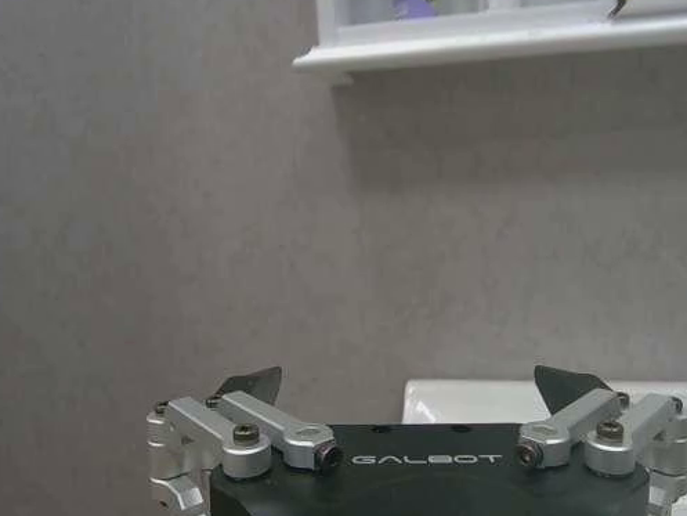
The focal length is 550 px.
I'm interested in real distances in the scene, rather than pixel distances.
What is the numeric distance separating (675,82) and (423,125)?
26.9 cm

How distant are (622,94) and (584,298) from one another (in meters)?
0.228

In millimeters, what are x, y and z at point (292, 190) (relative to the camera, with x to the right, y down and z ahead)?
(-61, -82, 661)

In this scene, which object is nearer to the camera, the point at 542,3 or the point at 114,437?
the point at 542,3

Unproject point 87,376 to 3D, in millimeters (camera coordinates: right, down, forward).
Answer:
(-353, 165, 772)

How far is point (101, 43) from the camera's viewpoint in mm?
667

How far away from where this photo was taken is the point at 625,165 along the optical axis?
57.0 centimetres

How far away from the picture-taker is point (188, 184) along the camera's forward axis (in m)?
0.684

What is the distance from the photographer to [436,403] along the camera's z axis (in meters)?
0.636

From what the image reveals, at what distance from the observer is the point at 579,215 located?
1.940 ft

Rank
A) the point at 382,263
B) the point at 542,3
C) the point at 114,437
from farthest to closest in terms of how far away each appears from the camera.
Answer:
the point at 114,437 > the point at 382,263 > the point at 542,3

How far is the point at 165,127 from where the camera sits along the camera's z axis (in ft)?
2.211

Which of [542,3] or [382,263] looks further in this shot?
[382,263]

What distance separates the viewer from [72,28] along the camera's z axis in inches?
26.41

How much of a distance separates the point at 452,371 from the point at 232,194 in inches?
13.67

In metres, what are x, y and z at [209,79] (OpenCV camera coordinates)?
(-0.158, -0.212, 0.650)

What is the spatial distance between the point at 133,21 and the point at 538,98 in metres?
0.481

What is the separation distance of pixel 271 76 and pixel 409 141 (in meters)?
0.179

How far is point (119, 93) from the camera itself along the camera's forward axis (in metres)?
0.676

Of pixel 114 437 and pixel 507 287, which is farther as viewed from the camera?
pixel 114 437

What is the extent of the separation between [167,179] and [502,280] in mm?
427

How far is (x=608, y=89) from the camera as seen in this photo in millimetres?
561

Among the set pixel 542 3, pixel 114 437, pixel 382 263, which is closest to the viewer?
pixel 542 3
